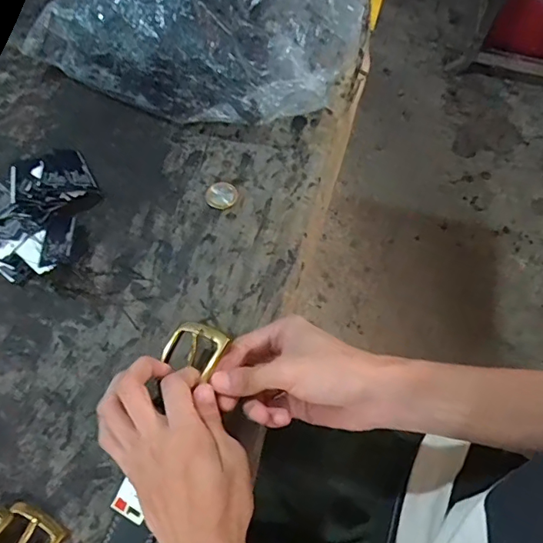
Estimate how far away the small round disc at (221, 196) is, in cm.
46.5
